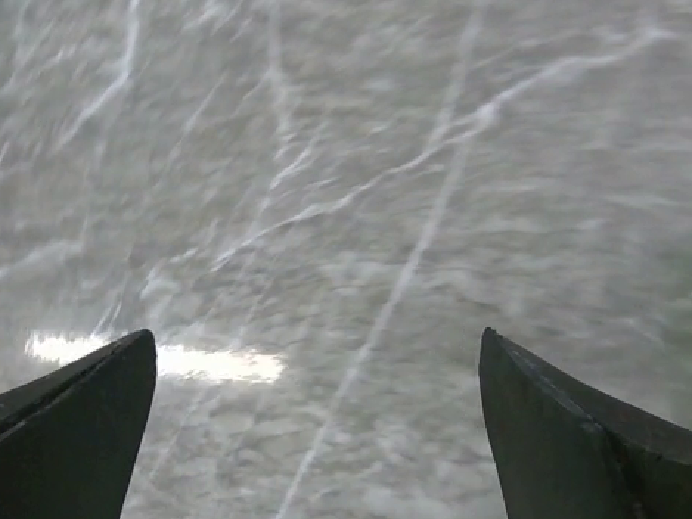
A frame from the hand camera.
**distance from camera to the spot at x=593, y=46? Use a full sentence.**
As far as I can tell, the spot at x=593, y=46 is 0.420 m from the camera.

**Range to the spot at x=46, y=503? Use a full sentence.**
In camera coordinates, the spot at x=46, y=503 has a depth of 0.093 m.

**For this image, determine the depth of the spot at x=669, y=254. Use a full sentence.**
From where the picture was taken, the spot at x=669, y=254 is about 0.369 m away.

